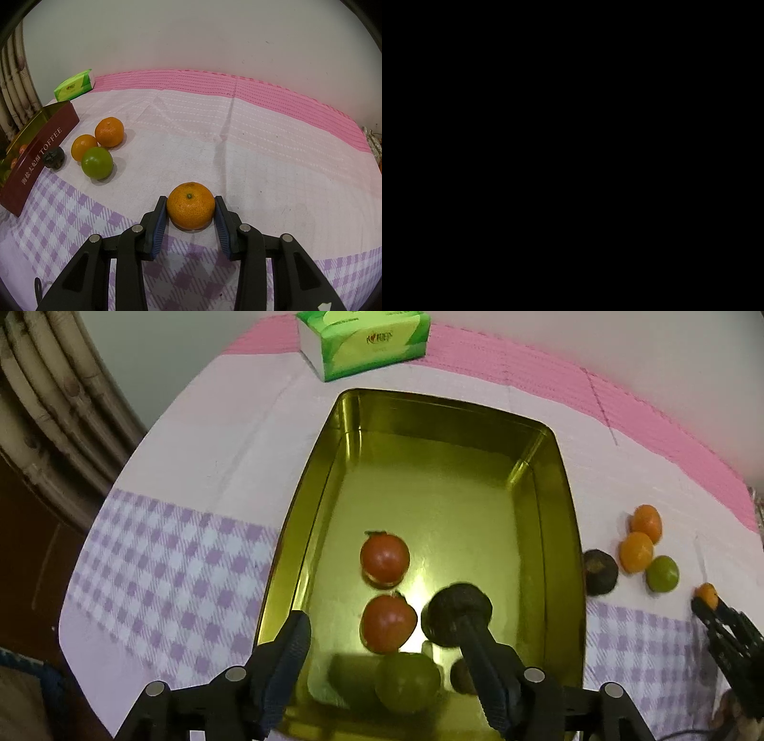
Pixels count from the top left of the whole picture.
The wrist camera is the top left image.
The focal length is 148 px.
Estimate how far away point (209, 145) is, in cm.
17.2
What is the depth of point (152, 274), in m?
0.088
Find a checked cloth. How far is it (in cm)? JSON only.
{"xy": [263, 143], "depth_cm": 17.3}
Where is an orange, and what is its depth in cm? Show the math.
Location: (190, 205)
Edges: (166, 208), (215, 204)
Size in pixels = √((215 − 166)² + (208 − 204)²) = 49 px
True size ≈ 3.6 cm
Depth = focal length × true size / size in pixels = 148 × 3.6 / 49 = 10.9 cm
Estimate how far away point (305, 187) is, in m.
0.130
